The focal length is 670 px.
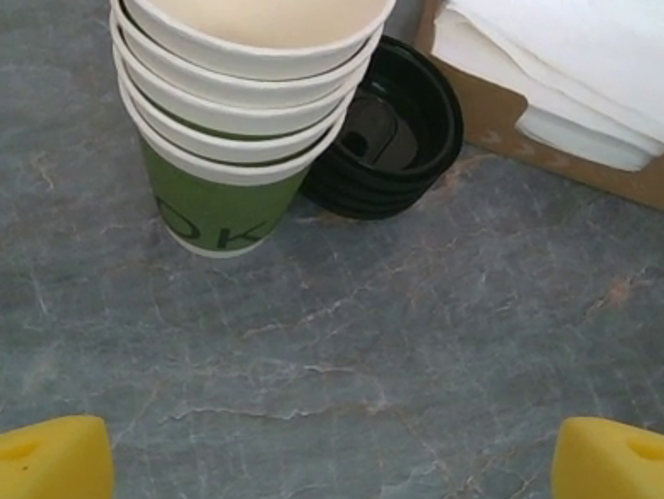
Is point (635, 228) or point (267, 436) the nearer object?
point (267, 436)

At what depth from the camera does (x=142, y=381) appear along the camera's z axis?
1.010 ft

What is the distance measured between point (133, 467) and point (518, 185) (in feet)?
0.849

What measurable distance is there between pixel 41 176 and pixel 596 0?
332 millimetres

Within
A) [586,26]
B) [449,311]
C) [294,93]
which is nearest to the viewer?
[294,93]

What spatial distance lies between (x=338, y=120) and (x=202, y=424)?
150mm

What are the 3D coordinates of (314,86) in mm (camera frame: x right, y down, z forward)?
(-5, -51, 206)

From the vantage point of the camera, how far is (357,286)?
1.148ft

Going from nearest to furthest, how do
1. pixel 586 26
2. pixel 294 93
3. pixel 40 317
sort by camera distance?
pixel 294 93
pixel 40 317
pixel 586 26

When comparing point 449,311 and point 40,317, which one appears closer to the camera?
point 40,317

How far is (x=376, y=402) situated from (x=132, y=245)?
0.142m

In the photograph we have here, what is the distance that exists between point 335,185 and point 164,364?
0.116 m

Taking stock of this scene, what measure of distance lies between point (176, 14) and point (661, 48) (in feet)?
0.964

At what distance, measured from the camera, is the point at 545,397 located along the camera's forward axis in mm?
347

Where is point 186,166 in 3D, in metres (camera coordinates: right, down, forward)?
(-0.053, -0.030, 0.242)

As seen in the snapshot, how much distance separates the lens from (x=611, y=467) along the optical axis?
0.079 metres

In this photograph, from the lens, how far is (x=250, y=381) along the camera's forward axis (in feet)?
1.044

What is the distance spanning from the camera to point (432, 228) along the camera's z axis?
374mm

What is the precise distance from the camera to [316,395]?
0.323 metres

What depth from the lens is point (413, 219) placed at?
0.374 meters

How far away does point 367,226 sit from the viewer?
0.366 meters

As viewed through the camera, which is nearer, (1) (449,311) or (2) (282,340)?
(2) (282,340)

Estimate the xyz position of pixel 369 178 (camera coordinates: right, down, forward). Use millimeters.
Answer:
(18, -34, 316)
